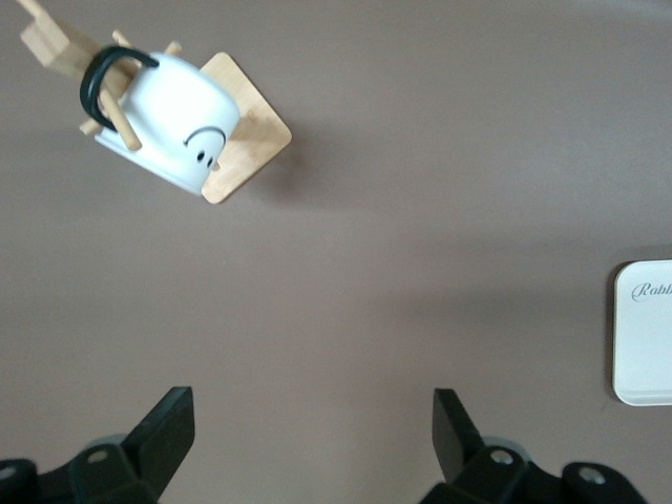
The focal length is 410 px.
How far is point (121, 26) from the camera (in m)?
0.587
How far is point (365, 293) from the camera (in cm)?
61.8
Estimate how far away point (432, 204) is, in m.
0.597
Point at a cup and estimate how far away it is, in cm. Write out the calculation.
Pixel: (183, 116)
Endpoints: (129, 158), (183, 60)
Size in the image = sqrt((183 - 129)^2 + (158 - 60)^2) = 112 px
Real size ≈ 8.8 cm
Distance from the camera = focal length * real size / size in the image = 410 * 8.8 / 112 = 32.2 cm
